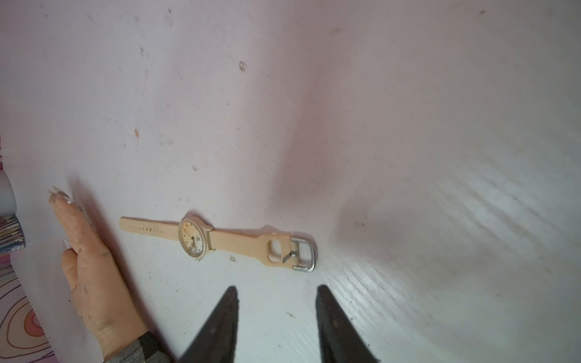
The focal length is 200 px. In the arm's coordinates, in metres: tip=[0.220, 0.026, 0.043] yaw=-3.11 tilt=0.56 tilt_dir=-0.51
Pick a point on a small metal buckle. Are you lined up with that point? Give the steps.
Small metal buckle: pixel (307, 269)
Spot straight below the gripper: (311, 259)
Offset right in the picture ≈ -0.002 m
Offset up in the picture ≈ -0.007 m
Picture right, in the arm's axes = (cos(yaw), sin(yaw)) = (cos(-3.11), sin(-3.11)) = (-1.000, -0.032)
Picture up, in the arm's axes = (-sin(yaw), cos(yaw)) = (0.032, -1.000)
Move = offset right × picture right + offset up × picture up = -0.002 × (-1.000, -0.032) + (-0.007) × (0.032, -1.000) = (0.002, 0.007) m
New position = tip + move = (0.220, 0.026) + (0.002, 0.007) = (0.222, 0.033) m
Distance to move = √(0.002² + 0.007²) = 0.007 m
Lined up (within 0.02 m)? 0.007 < 0.02, so yes
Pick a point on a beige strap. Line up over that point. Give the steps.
Beige strap: pixel (237, 243)
Spot straight below the gripper: (311, 259)
Offset right in the picture ≈ -0.058 m
Offset up in the picture ≈ -0.004 m
Picture right, in the arm's axes = (cos(yaw), sin(yaw)) = (cos(-3.11), sin(-3.11)) = (-1.000, -0.032)
Picture up, in the arm's axes = (-sin(yaw), cos(yaw)) = (0.032, -1.000)
Move = offset right × picture right + offset up × picture up = -0.058 × (-1.000, -0.032) + (-0.004) × (0.032, -1.000) = (0.058, 0.006) m
New position = tip + move = (0.220, 0.026) + (0.058, 0.006) = (0.278, 0.032) m
Distance to move = √(0.058² + 0.006²) = 0.058 m
Lined up before the move (within 0.02 m)? 0.058 ≥ 0.02, so no
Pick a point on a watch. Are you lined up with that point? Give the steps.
Watch: pixel (200, 240)
Spot straight below the gripper: (311, 259)
Offset right in the picture ≈ -0.093 m
Offset up in the picture ≈ -0.007 m, ignoring height (the point only appears above the landing spot because of the viewpoint)
Picture right, in the arm's axes = (cos(yaw), sin(yaw)) = (cos(-3.11), sin(-3.11)) = (-1.000, -0.032)
Picture up, in the arm's axes = (-sin(yaw), cos(yaw)) = (0.032, -1.000)
Move = offset right × picture right + offset up × picture up = -0.093 × (-1.000, -0.032) + (-0.007) × (0.032, -1.000) = (0.093, 0.010) m
New position = tip + move = (0.220, 0.026) + (0.093, 0.010) = (0.313, 0.036) m
Distance to move = √(0.093² + 0.010²) = 0.094 m
Lined up (within 0.02 m)? 0.094 ≥ 0.02, so no
